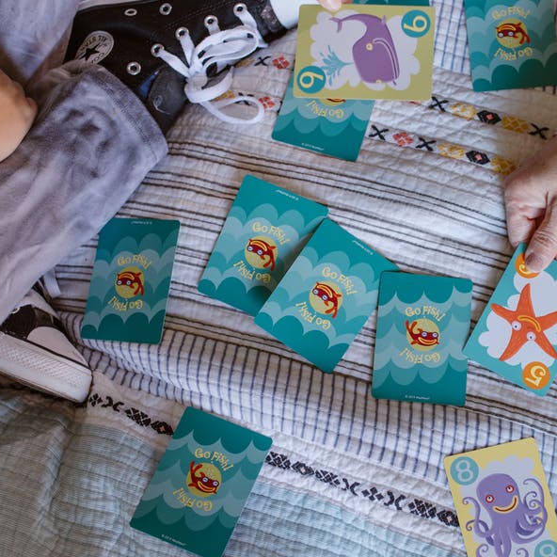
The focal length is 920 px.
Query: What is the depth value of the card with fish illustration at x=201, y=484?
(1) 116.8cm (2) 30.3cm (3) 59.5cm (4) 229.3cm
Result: 3
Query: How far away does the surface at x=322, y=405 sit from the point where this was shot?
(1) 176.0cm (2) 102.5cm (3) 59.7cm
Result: 3
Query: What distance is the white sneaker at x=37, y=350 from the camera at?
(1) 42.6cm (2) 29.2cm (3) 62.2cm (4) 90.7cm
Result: 3
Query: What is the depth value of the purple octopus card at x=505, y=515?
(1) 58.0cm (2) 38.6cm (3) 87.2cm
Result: 1
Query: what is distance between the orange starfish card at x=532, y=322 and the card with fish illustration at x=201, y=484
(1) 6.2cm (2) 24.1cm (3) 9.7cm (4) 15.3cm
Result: 2
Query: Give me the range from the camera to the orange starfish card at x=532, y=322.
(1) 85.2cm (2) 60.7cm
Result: 2
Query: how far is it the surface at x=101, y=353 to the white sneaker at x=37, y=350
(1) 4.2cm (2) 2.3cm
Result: 1
